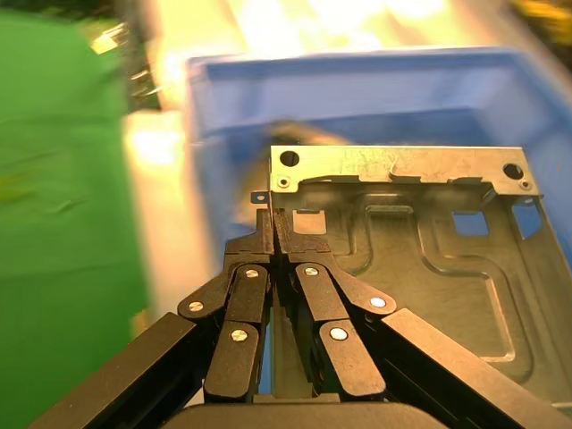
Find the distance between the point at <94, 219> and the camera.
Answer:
approximately 526 mm
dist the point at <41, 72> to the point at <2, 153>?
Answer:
approximately 183 mm
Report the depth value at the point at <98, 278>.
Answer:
approximately 488 mm
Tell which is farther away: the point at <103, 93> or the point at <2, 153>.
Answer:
the point at <103, 93>
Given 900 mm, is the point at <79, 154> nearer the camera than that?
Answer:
yep
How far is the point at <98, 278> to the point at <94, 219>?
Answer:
approximately 89 mm
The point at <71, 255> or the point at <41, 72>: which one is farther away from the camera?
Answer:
the point at <41, 72>
